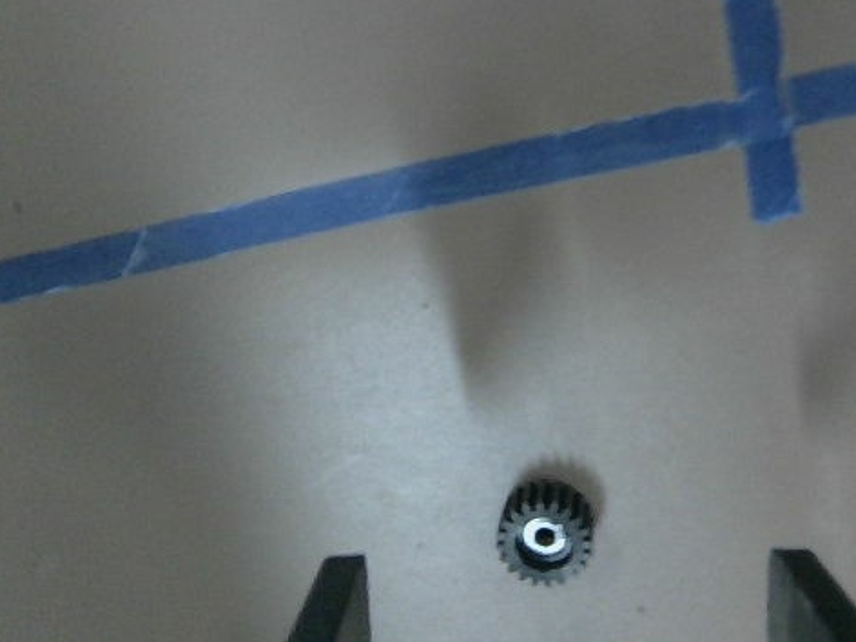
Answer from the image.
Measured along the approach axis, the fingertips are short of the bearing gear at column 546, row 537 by 1.3 in.
